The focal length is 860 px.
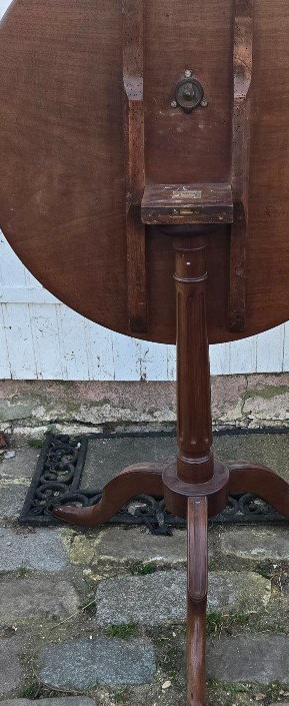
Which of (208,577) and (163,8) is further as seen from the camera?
(208,577)

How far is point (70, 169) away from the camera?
2.01 metres

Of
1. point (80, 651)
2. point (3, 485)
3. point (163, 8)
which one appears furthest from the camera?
point (3, 485)

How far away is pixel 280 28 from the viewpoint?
1.84 metres

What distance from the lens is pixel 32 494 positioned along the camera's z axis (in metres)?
2.92

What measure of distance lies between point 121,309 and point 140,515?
908 millimetres

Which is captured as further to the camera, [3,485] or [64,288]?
[3,485]

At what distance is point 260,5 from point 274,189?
1.27ft

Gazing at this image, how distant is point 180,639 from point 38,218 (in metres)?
1.15

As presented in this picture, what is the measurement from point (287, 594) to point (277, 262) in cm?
96

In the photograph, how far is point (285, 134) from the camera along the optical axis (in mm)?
1919

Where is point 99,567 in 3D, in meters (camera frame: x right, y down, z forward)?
(-0.14, 0.64, 2.57)

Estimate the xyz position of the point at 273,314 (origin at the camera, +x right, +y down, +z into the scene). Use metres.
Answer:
(0.32, -0.09, 2.14)

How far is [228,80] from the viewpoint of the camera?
6.10ft

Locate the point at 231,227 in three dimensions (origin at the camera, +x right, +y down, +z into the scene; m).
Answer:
(0.20, -0.28, 1.95)

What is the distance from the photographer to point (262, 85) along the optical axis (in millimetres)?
1876

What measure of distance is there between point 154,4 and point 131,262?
551mm

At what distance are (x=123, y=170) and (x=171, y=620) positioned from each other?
1.20 metres

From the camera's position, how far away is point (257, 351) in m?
3.22

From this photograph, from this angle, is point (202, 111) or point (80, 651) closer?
point (202, 111)

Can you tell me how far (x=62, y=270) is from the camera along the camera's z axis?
6.97 ft

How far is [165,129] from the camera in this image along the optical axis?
190 centimetres

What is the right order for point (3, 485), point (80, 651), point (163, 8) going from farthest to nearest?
point (3, 485), point (80, 651), point (163, 8)
